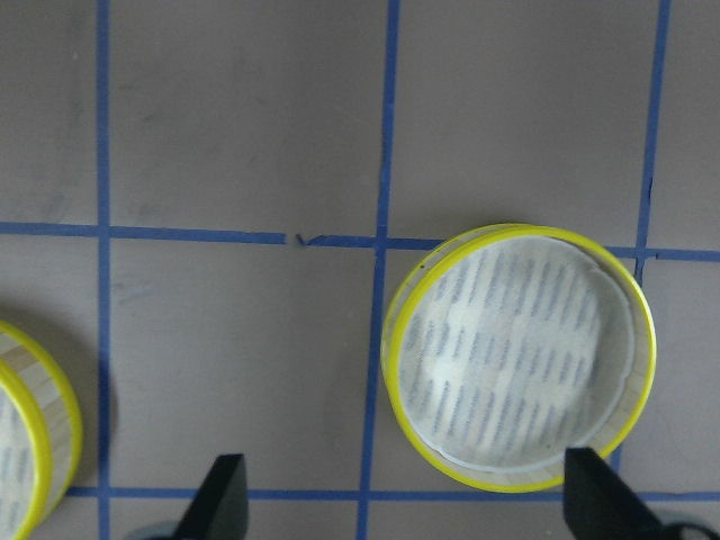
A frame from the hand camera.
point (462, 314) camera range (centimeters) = 45.6
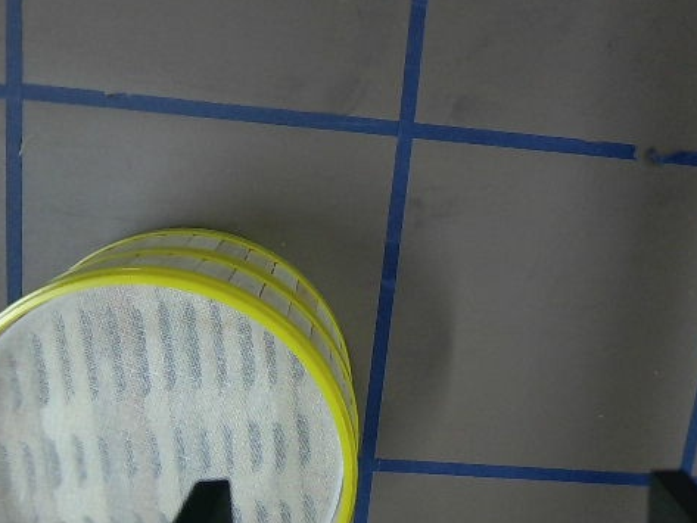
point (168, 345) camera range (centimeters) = 38.2
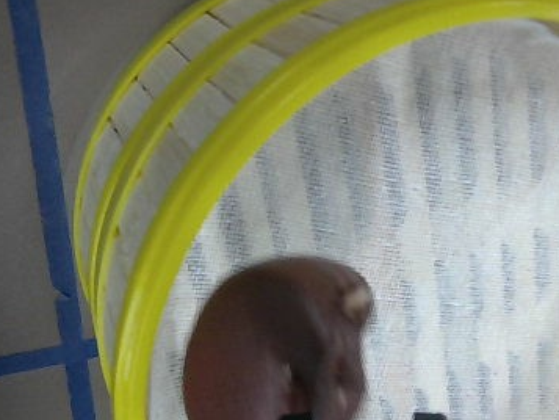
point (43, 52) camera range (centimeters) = 27.3
